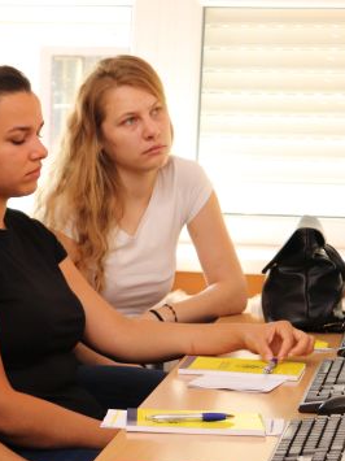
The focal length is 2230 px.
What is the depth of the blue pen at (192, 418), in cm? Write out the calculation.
Edge pixels: (151, 417), (232, 417)
Physical span across the view ≈ 13.0 cm
Span in pixels = 232 - 151 = 81 px
Distance = focal length * physical span / span in pixels = 2230 * 13.0 / 81 = 357.9 cm
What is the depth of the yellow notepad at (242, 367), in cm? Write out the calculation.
Edge pixels: (181, 363), (304, 371)
Physical span across the view ≈ 22.7 cm
Span in pixels = sqrt((304 - 181)^2 + (371 - 363)^2) = 123 px
Distance = focal length * physical span / span in pixels = 2230 * 22.7 / 123 = 411.6 cm
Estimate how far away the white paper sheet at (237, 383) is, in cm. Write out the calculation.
Edge pixels: (190, 379), (285, 383)
Physical span across the view ≈ 16.8 cm
Span in pixels = sqrt((285 - 190)^2 + (383 - 379)^2) = 95 px
Distance = focal length * physical span / span in pixels = 2230 * 16.8 / 95 = 394.4 cm
